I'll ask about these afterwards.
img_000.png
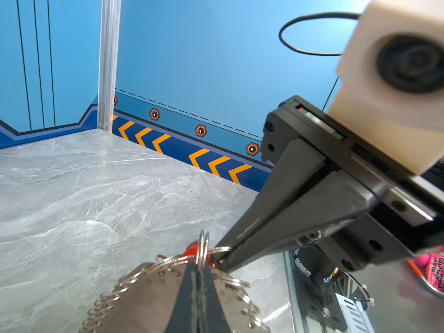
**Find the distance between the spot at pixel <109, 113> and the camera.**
28 in from the camera.

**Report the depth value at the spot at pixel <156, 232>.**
Approximately 14 in.

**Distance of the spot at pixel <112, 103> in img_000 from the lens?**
It's roughly 28 in from the lens.

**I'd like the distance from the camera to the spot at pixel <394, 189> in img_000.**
The depth is 4 in.

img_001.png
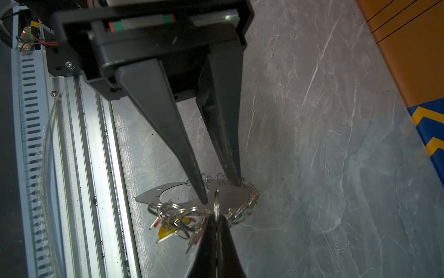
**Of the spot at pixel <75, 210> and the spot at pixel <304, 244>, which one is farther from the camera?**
It would be the spot at pixel <304, 244>.

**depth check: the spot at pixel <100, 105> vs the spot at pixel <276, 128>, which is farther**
The farther one is the spot at pixel <276, 128>.

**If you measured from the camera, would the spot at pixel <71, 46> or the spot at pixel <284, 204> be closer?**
the spot at pixel <71, 46>

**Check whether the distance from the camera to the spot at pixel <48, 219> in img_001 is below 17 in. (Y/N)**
Y.

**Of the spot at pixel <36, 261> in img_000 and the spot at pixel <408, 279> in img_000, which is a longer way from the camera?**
It would be the spot at pixel <408, 279> in img_000.

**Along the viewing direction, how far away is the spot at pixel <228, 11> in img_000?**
It's 22 in away.

